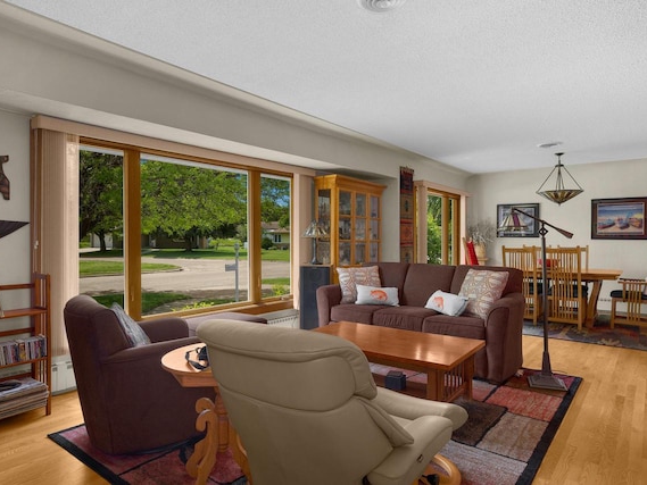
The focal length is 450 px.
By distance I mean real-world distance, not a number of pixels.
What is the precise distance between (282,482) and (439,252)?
7152 mm

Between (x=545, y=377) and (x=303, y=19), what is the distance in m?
3.26

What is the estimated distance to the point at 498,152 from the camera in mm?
6270

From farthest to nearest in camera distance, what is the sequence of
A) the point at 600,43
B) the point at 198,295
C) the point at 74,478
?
the point at 198,295
the point at 600,43
the point at 74,478

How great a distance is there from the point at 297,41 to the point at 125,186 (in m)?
2.08

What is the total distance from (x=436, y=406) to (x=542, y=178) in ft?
23.1

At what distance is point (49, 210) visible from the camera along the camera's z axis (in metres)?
3.19

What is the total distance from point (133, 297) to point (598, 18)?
3850mm

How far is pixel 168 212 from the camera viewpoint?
4234 millimetres

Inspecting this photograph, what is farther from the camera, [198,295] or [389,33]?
[198,295]

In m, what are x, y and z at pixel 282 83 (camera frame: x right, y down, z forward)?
(-0.31, -1.21, 3.38)

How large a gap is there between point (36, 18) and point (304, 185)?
335 cm

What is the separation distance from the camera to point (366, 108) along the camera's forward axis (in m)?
4.06

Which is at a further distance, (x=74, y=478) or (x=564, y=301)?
(x=564, y=301)

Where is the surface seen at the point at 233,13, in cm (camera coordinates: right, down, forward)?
(-47, -120, 232)

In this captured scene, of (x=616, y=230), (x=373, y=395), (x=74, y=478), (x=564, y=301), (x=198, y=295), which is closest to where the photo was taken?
(x=373, y=395)

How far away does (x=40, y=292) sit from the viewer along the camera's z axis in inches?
122

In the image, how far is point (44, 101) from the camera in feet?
9.13

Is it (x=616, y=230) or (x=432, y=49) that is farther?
(x=616, y=230)

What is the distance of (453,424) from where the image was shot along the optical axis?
178 centimetres

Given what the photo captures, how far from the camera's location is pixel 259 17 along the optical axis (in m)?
2.38

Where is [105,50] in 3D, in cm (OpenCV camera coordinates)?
(-141, -124, 285)

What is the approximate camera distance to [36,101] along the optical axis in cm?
280
